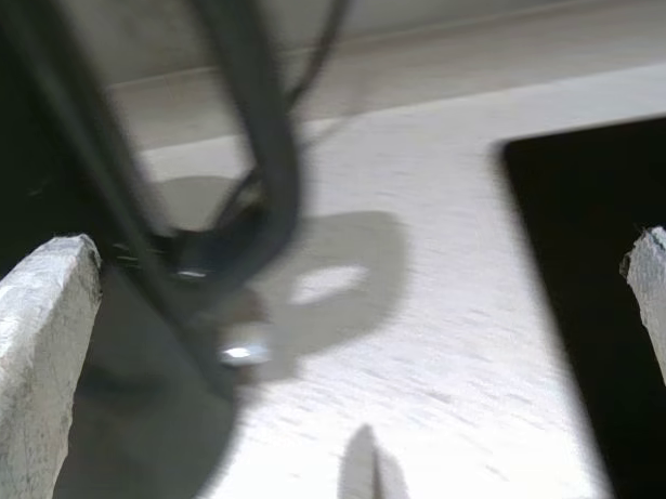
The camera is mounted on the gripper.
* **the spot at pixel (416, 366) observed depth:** 0.345 metres.
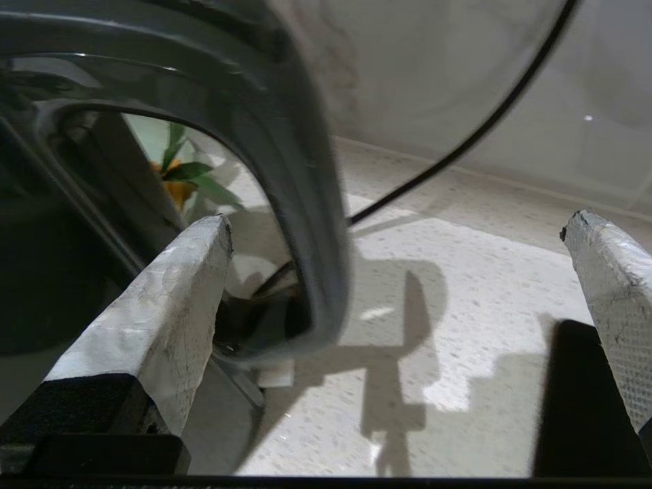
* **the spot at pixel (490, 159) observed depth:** 0.275 metres.
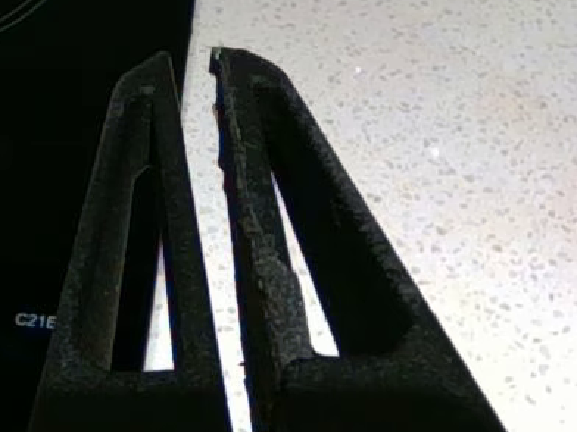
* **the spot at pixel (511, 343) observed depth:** 0.355 metres.
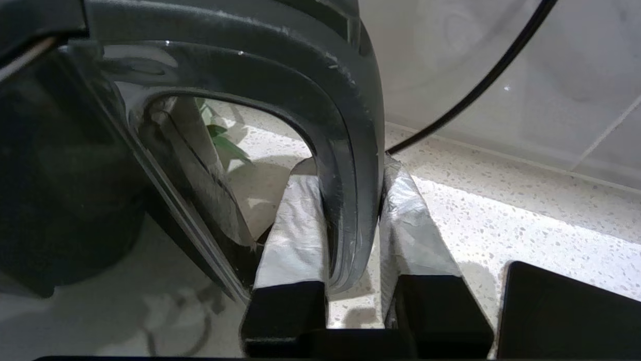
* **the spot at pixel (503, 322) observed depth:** 0.258 metres.
